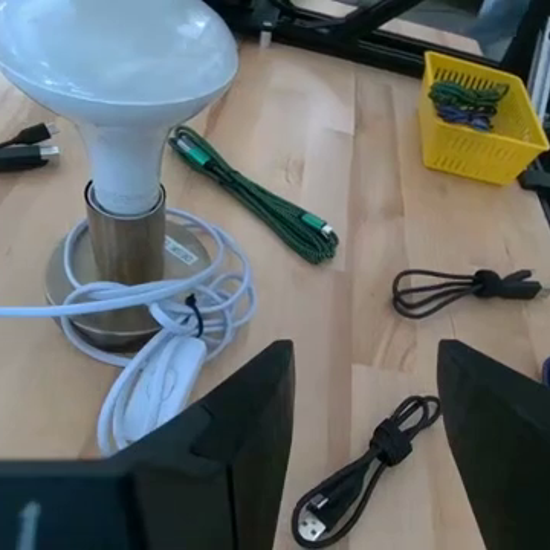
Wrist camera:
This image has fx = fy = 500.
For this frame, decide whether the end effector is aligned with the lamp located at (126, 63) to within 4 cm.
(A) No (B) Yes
A
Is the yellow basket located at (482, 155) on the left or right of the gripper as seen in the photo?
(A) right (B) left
A
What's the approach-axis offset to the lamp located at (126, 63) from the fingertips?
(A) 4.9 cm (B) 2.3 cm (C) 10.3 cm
C
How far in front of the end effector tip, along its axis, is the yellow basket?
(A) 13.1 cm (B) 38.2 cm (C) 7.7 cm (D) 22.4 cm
B
